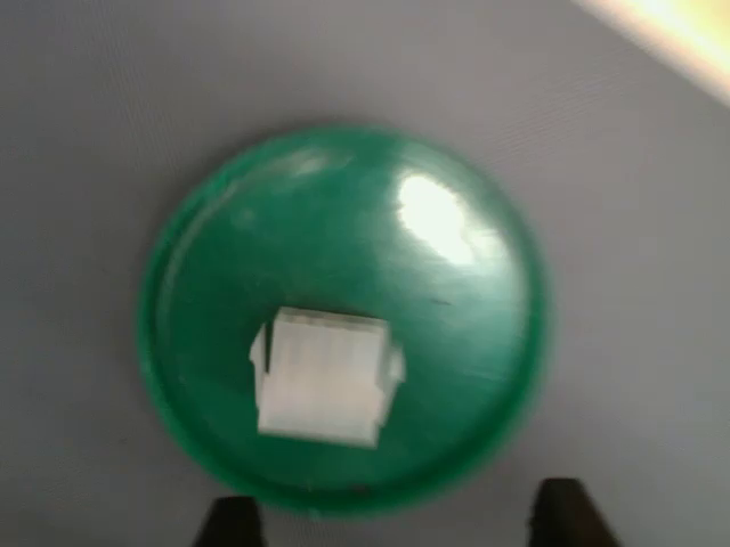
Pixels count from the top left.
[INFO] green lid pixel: <456, 286>
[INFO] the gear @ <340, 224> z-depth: not in frame
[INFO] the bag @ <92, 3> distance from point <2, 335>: bag not visible
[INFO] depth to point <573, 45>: 15.4 centimetres
